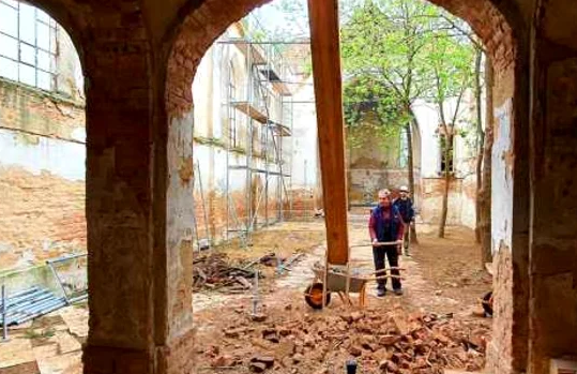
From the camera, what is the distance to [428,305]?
6.71m

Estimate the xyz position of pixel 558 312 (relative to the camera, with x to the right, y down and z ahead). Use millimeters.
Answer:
(1811, 840, 2815)

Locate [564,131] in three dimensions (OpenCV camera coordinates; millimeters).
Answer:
(1831, -369, 2813)

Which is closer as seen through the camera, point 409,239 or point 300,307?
point 300,307

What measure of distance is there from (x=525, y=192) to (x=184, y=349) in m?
2.87

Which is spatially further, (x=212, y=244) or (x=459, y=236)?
(x=459, y=236)

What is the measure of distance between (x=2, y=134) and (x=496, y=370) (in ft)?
22.0

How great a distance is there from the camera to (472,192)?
58.1 feet

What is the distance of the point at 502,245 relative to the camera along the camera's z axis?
10.4 ft

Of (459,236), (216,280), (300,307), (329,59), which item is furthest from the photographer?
(459,236)

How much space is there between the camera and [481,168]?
10714mm

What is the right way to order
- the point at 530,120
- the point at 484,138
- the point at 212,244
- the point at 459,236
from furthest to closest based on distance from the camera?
the point at 459,236 > the point at 212,244 > the point at 484,138 > the point at 530,120

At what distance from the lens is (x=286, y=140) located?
22.7 meters

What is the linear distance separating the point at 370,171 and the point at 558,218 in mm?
25465

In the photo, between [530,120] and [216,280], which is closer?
[530,120]

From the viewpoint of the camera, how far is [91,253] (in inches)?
131

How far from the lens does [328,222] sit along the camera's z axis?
656cm

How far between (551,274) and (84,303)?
22.0ft

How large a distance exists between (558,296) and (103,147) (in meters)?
3.39

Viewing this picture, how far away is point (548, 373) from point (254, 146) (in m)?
16.3

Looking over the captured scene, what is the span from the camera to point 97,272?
3326mm

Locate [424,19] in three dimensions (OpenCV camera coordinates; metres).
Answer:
(3.52, -4.30, 11.20)

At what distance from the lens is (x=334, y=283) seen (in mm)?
6273
